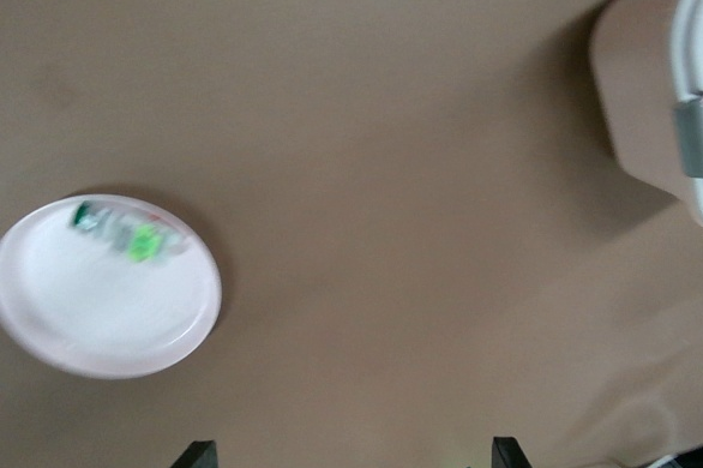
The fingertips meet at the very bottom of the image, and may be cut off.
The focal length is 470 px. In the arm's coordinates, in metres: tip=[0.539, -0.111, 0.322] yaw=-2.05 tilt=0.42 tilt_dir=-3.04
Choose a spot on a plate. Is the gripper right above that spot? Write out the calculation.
Plate: at (110, 285)
Going straight down, the gripper lands at: (295, 200)
Offset right in the picture: about -0.182 m
Offset up in the picture: about -0.065 m
Picture right, in the arm's axes = (cos(yaw), sin(yaw)) = (cos(-2.05), sin(-2.05)) = (-0.461, -0.887)
Picture up, in the arm's axes = (-sin(yaw), cos(yaw)) = (0.887, -0.461)
Move = offset right * picture right + offset up * picture up = -0.182 * (-0.461, -0.887) + (-0.065) * (0.887, -0.461) = (0.026, 0.191) m
New position = tip + move = (0.539, -0.111) + (0.026, 0.191) = (0.565, 0.080) m
Length of the move = sqrt(0.026^2 + 0.191^2) = 0.193 m
Lined up (within 0.02 m)? 0.193 >= 0.02, so no
